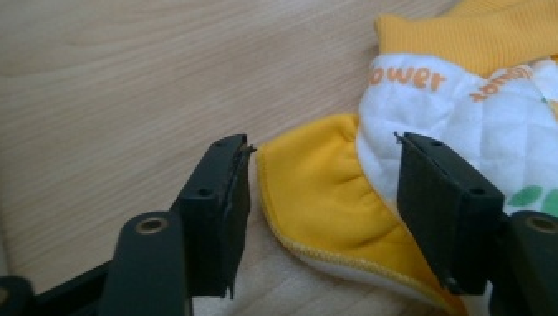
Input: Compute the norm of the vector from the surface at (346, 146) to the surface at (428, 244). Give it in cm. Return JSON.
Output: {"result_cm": 4.6}
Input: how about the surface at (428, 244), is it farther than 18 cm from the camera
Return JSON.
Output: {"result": false}
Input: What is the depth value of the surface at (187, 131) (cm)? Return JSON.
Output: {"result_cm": 13.4}
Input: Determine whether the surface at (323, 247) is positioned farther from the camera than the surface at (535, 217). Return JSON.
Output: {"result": true}
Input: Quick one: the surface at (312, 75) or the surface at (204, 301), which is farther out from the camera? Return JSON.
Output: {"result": "surface at (312, 75)"}
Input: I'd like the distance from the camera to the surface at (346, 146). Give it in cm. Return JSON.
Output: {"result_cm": 11.8}
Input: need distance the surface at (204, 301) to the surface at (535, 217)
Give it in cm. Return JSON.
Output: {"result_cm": 8.9}
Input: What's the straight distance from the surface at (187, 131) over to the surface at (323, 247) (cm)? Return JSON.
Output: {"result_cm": 6.5}
